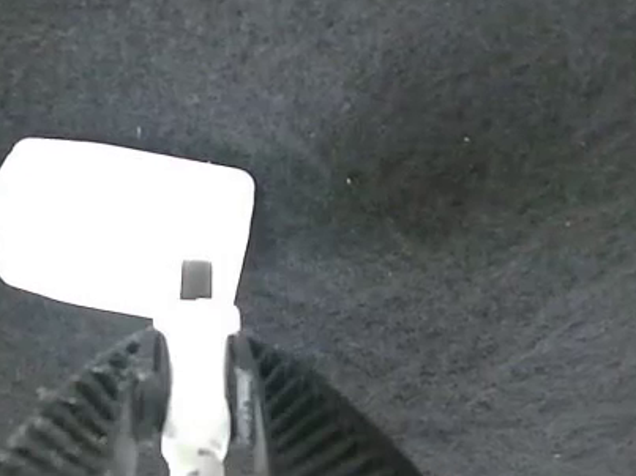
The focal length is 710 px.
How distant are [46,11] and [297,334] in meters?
0.09

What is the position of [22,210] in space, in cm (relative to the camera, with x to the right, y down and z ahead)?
(-5.8, -0.6, 13.6)

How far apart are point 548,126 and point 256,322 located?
7.7 cm

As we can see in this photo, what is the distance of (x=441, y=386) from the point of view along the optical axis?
187 millimetres

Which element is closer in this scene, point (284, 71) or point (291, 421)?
point (291, 421)

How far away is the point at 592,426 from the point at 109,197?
0.458 feet

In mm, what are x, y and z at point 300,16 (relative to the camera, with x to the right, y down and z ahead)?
(-3, -39, 128)

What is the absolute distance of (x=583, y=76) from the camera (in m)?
0.14

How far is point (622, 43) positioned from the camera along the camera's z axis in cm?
13.4

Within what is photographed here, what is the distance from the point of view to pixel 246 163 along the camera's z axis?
14.5 centimetres

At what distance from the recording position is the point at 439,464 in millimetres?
206

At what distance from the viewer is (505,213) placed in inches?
6.10

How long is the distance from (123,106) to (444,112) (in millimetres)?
61

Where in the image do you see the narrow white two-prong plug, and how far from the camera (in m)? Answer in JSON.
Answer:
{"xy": [194, 427], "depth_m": 0.121}

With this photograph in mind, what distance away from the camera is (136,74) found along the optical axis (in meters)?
0.13

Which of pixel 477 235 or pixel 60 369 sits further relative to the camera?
pixel 60 369

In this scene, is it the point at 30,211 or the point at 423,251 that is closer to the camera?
the point at 30,211

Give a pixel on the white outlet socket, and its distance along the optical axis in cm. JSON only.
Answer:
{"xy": [112, 227], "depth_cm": 13.8}

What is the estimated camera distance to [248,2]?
0.12 m
